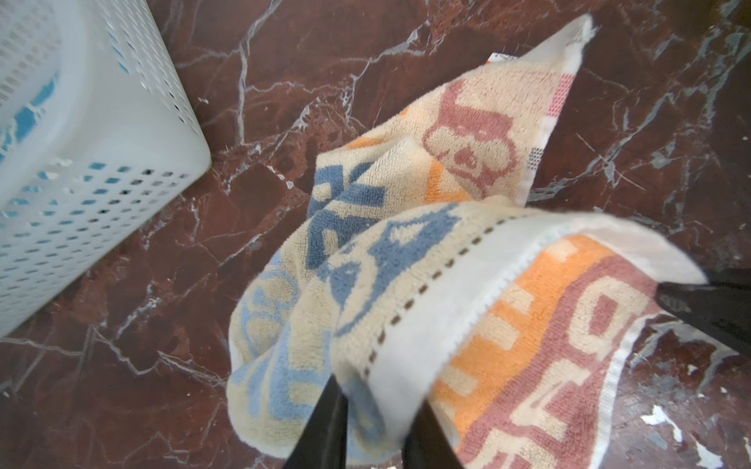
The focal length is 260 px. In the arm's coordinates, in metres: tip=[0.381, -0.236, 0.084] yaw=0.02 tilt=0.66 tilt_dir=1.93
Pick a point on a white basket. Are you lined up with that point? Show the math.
White basket: pixel (113, 150)
Where the gripper would land if it went straight down: (400, 338)
Offset right in the image ≈ -0.136 m
Offset up in the image ≈ 0.097 m
Image right, in the arm's axes = (cos(yaw), sin(yaw)) = (cos(0.02), sin(0.02)) = (1.000, 0.020)
Image up, in the arm's axes = (-sin(yaw), cos(yaw)) = (-0.020, 1.000)
Move = offset right × image right + offset up × image up = -0.136 × (1.000, 0.020) + 0.097 × (-0.020, 1.000) = (-0.138, 0.094) m
New position = tip + move = (0.381, -0.236) + (-0.138, 0.094) = (0.243, -0.142) m
Distance to move = √((-0.138)² + 0.094²) = 0.167 m
Lined up (within 0.02 m)? 0.167 ≥ 0.02, so no
